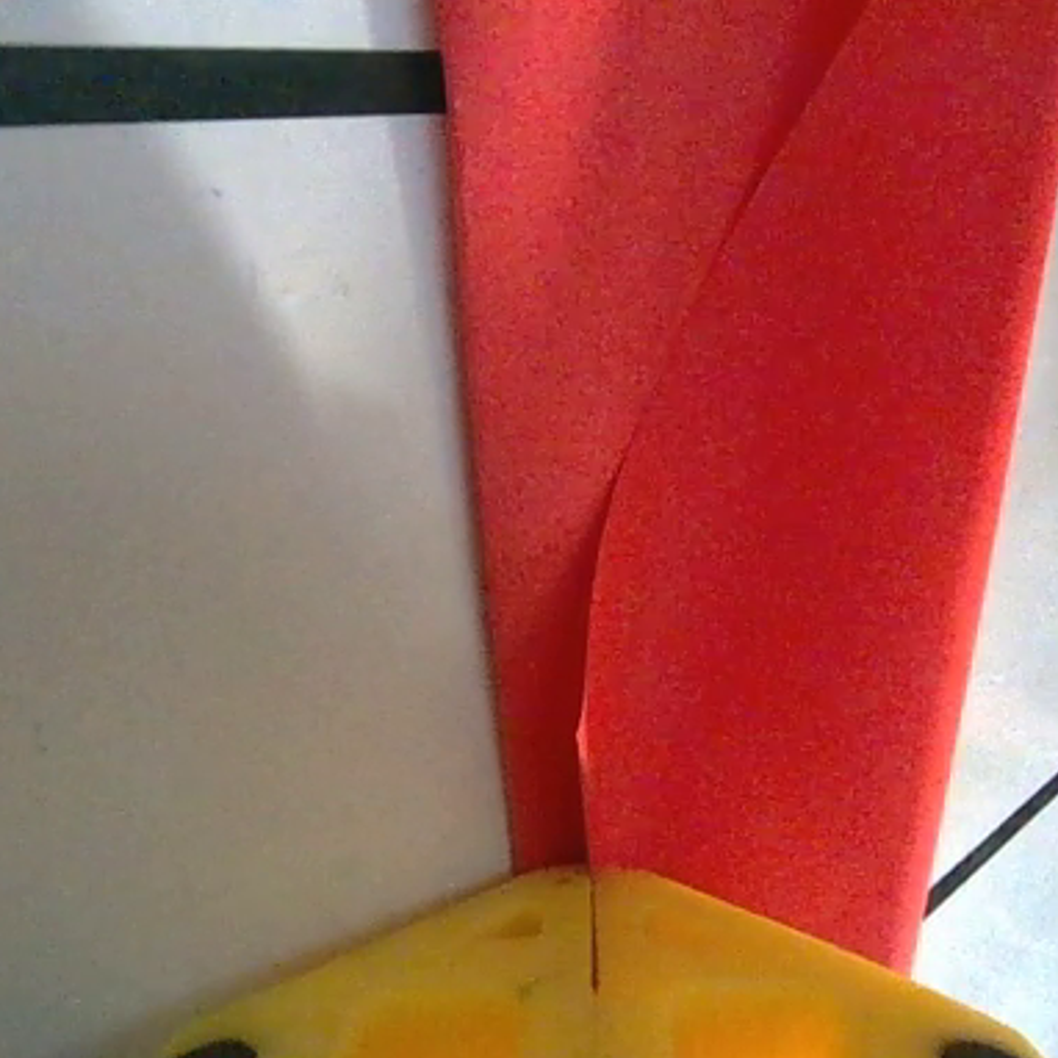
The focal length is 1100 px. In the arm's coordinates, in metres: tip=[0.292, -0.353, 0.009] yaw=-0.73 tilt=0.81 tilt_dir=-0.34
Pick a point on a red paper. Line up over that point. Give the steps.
Red paper: at (763, 123)
Going straight down, the gripper lands at: (564, 915)
Gap right in the image ≈ 0.019 m
Gap up in the image ≈ 0.067 m
Image right, in the arm's axes = (cos(yaw), sin(yaw)) = (cos(-0.73), sin(-0.73)) = (0.745, -0.667)
Image up, in the arm's axes = (-sin(yaw), cos(yaw)) = (0.667, 0.745)
Move = gap right * image right + gap up * image up = 0.019 * (0.745, -0.667) + 0.067 * (0.667, 0.745) = (0.059, 0.037) m
New position = tip + move = (0.292, -0.353) + (0.059, 0.037) = (0.351, -0.316) m
Length of the move = sqrt(0.059^2 + 0.037^2) = 0.070 m
Lined up already (within 0.02 m)? 0.070 >= 0.02, so no
